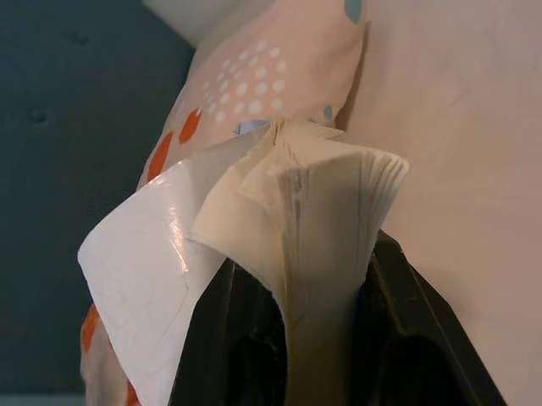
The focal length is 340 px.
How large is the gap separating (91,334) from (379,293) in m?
0.500

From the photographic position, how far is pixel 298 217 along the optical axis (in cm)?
6.1

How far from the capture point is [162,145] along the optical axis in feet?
1.537

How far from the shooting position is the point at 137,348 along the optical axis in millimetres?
106

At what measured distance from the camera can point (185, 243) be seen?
10.4 cm

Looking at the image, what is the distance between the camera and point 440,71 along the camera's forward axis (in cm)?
36.6

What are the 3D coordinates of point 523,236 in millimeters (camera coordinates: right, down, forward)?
(185, 28, 251)

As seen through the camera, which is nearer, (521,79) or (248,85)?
(521,79)

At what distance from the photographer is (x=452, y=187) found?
30.9 centimetres

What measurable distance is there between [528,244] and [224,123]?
28.6cm

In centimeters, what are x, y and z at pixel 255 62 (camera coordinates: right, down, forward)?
(-1.8, -15.3, 38.4)

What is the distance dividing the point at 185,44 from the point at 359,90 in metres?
0.659

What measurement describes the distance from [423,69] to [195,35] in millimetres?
720

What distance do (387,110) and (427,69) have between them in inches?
2.30

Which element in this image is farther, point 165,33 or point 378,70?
point 165,33

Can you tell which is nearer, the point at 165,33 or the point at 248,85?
the point at 248,85

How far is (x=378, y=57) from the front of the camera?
0.437 m

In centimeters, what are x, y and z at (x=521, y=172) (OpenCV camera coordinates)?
(20.1, -2.1, 27.6)

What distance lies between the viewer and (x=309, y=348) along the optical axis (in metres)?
0.064

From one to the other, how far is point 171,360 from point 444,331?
7.5cm

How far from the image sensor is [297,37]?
0.376 metres

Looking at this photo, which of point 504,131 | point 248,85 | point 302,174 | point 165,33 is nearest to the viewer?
point 302,174

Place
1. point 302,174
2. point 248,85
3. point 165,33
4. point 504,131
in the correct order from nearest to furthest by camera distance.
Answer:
point 302,174, point 504,131, point 248,85, point 165,33
